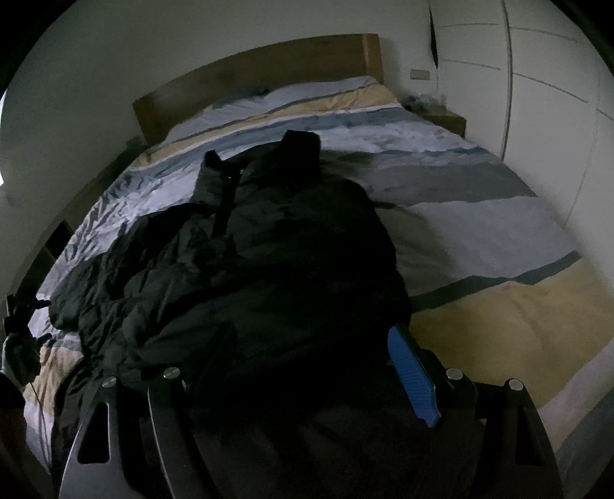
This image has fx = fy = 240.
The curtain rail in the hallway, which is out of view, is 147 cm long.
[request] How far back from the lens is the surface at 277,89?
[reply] The picture puts the surface at 277,89 at a depth of 1.203 m.
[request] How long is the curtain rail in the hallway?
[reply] The curtain rail in the hallway is 147 cm long.
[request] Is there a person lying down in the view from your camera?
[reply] No, nobody is visible in the picture.
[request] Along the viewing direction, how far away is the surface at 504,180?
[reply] The estimated depth of the surface at 504,180 from the camera is 0.425 m.
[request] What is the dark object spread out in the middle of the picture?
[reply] It is a black jacket, laid out flat.
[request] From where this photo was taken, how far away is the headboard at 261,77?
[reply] The headboard at 261,77 sits 1.230 m from the camera.
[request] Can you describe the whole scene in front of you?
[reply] I see a dimly lit bedroom with a black jacket spread over a bed that has striped bedding in grey, white and tan. A wooden headboard stands against the far wall, and pale cupboard-like panels are on the right. Dark gripper parts show along the bottom edge.
